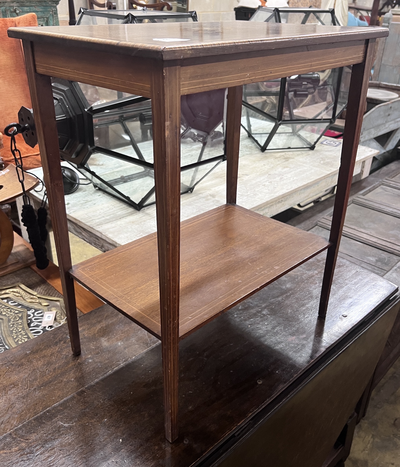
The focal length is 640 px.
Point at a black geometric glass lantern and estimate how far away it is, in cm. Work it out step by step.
Location: (127, 114)
Edges: (53, 79), (203, 177)
Size in pixels = sqrt((203 - 53)^2 + (177 - 79)^2) = 179 px
Physical size: about 49.7 cm
Depth = focal length * physical size / size in pixels = 640 * 49.7 / 179 = 177.7 cm
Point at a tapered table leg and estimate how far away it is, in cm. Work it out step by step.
Location: (168, 227)
Edges: (165, 68), (171, 440)
Size in pixels = sqrt((171 - 165)^2 + (440 - 68)^2) = 372 px
Physical size: about 56.1 cm
Depth = focal length * physical size / size in pixels = 640 * 56.1 / 372 = 96.5 cm
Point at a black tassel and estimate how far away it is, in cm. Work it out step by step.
Location: (34, 236)
Edges: (25, 204), (44, 268)
Size in pixels = sqrt((44 - 25)^2 + (268 - 204)^2) = 67 px
Physical size: about 18.2 cm
Depth = focal length * physical size / size in pixels = 640 * 18.2 / 67 = 173.9 cm
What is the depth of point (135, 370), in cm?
125.4
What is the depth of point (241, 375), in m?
1.248
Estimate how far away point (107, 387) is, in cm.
121.6
